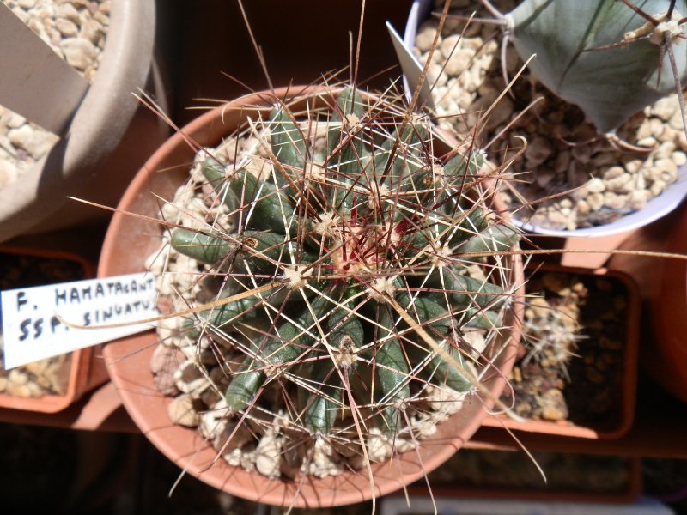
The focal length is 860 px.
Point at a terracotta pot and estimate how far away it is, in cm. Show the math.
Position in the image: (140, 348)
Opposite edges: (133, 184), (367, 496)
Span in the image = √((367 − 133)² + (496 − 184)²) = 390 px
Real span ≈ 13.4 cm
Distance = focal length × real span ÷ span in the image = 860 × 13.4 ÷ 390 = 29.5 cm
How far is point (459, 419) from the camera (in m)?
0.29
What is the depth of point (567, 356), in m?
0.33
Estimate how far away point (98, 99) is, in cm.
28.7
